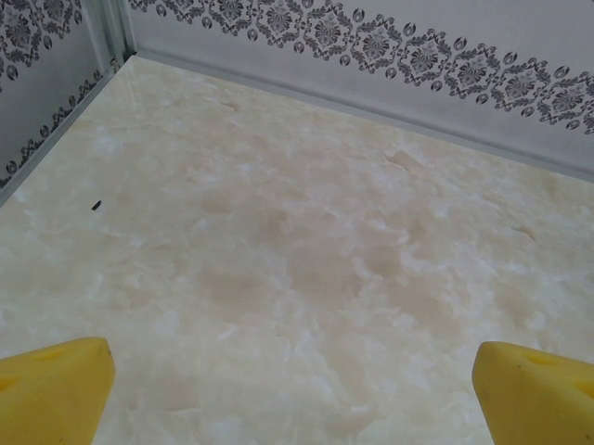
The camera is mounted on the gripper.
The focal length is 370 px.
The camera sees point column 565, row 137 at a depth of 18.3 inches.
Between point column 527, row 422 and point column 238, row 202, the more distant from the lens is point column 238, row 202.
Point column 107, row 337 appears at a camera distance of 11.0 inches.
The distance from the camera to point column 230, row 252 is 13.1 inches.
